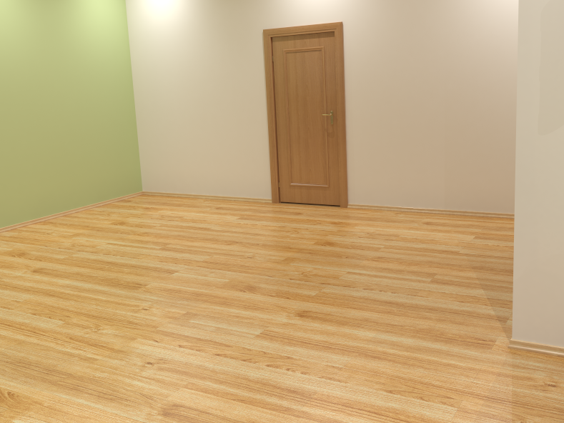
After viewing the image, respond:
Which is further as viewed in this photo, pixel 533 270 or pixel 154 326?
pixel 154 326

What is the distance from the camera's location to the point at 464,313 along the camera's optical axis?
411 centimetres

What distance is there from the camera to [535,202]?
3.36 m

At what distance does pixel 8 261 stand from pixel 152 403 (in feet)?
10.9

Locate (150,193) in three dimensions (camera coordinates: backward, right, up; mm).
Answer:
(-8960, -1869, 249)

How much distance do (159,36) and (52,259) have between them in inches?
148

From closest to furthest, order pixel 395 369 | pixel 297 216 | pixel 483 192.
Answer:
pixel 395 369 → pixel 483 192 → pixel 297 216

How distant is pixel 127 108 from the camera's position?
8.66 meters

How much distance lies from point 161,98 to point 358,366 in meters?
5.98

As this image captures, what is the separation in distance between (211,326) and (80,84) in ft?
16.2

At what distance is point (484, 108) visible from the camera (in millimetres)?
6480

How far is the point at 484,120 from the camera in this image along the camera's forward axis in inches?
256

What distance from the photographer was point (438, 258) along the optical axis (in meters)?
5.31

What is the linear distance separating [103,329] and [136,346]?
42cm

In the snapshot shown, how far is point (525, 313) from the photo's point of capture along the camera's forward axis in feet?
11.5

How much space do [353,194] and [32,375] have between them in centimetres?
462

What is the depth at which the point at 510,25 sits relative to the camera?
619cm

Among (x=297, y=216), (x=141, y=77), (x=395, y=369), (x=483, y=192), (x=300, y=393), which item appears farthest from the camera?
(x=141, y=77)

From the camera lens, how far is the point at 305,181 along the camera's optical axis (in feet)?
25.2

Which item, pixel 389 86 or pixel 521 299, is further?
pixel 389 86

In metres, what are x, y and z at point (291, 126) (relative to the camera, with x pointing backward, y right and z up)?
(-7.63, 0.11, 1.03)

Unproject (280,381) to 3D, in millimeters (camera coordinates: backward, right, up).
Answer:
(-3309, -8, -880)

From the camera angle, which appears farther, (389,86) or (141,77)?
(141,77)
